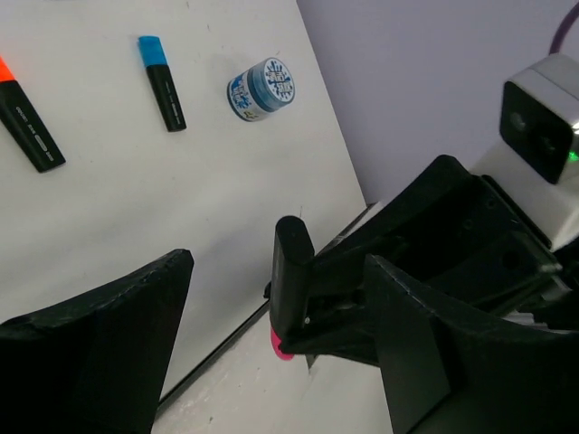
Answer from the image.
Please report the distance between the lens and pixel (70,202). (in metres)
Its depth is about 0.313 metres.
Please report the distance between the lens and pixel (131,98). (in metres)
Its depth is about 0.374 metres.
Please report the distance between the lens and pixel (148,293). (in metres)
Its depth is about 0.108 metres.
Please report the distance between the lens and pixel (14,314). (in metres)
Its depth is about 0.271 metres.
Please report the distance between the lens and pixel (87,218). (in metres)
Its depth is about 0.322 metres.
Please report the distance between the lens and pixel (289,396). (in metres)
Its depth is about 0.480 metres.
